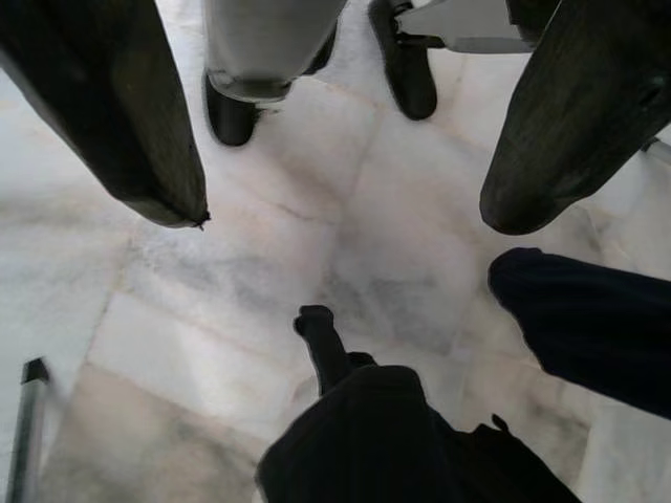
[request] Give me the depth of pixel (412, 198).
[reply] 68.2 cm
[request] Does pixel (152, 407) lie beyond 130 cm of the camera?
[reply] no
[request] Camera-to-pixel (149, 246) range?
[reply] 59.4 cm
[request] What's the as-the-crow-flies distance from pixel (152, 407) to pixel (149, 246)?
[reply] 23.9 cm
